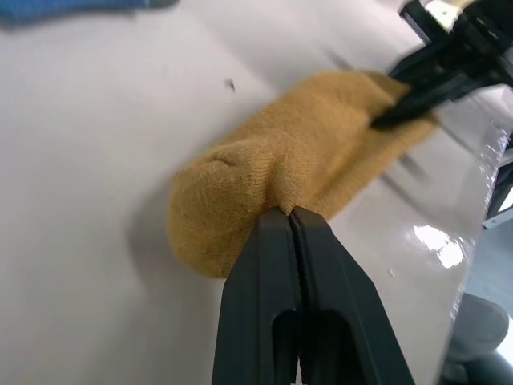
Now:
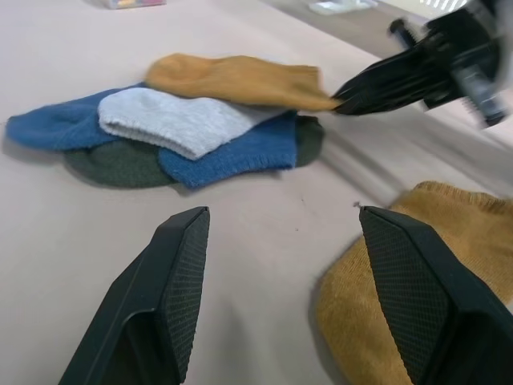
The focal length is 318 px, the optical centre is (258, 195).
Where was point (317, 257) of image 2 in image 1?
[172, 142]
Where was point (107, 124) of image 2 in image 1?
out of view
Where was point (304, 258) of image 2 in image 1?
[155, 142]
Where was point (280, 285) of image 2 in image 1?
[120, 170]
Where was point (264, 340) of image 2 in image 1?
[90, 227]
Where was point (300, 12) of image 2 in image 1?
out of view
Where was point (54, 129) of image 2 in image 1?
out of view
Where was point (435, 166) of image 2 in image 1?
[322, 60]
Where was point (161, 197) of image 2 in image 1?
out of view
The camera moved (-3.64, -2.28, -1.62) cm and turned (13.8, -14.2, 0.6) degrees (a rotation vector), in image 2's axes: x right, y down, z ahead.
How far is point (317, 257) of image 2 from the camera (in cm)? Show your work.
Same point in image 1: (172, 142)
Lens distortion: small
With the camera's turn undone = (172, 142) rotated by (-13.8, 14.2, -0.6) degrees = (253, 220)
Disparity in x = 253 - 317 = -64 px
Pixels from centre = 253 - 258 = -5 px
Depth = (focal length * move right - pixels from centre * move ahead) / disparity = (318 * (-3.64) - (-5) * (-1.62)) / (-64) = (-1157.52 - 8.1) / (-64) = -1165.62 / (-64) = 18.2 cm
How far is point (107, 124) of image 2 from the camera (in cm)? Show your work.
Same point in image 1: out of view, so can't triangulate
Estimated depth ≈ 20.6 cm
